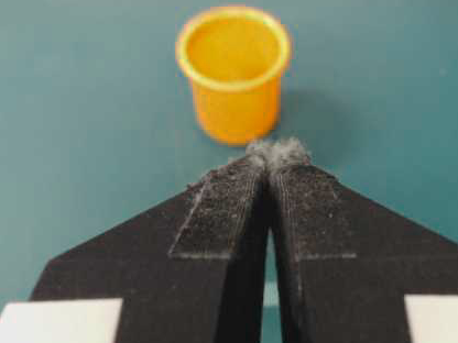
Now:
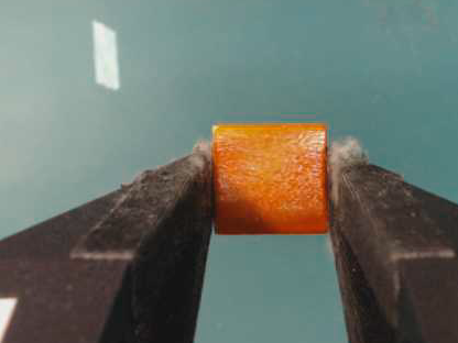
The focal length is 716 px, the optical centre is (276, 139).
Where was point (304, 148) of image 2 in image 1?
moved
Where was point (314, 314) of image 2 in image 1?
out of view
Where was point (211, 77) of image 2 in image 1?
out of view
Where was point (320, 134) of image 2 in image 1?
moved
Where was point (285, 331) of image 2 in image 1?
out of view
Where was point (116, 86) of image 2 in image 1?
out of view
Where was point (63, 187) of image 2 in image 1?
out of view
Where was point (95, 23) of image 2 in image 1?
out of view
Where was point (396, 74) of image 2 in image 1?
out of view
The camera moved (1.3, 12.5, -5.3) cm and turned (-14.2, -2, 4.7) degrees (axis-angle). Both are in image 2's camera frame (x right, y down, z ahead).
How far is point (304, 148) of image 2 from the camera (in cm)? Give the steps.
Same point in image 1: it moved, so can't triangulate
Depth ≈ 15.8 cm
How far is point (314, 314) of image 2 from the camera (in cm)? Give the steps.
Same point in image 1: out of view, so can't triangulate
Depth ≈ 34.1 cm
